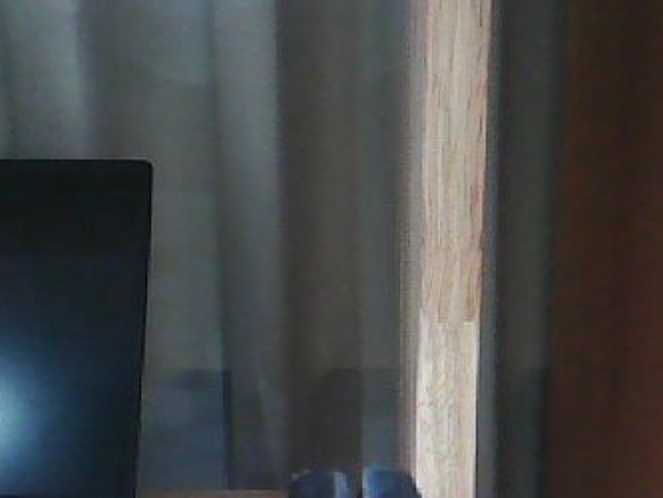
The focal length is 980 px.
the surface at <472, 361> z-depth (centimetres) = 30.0
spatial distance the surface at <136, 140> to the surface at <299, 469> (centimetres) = 26.5
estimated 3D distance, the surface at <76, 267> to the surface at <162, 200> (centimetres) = 11.9
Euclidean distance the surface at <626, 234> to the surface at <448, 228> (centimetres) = 35.3
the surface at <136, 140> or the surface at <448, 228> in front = surface at <448, 228>
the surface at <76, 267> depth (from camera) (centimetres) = 57.1
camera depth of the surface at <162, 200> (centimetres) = 67.7
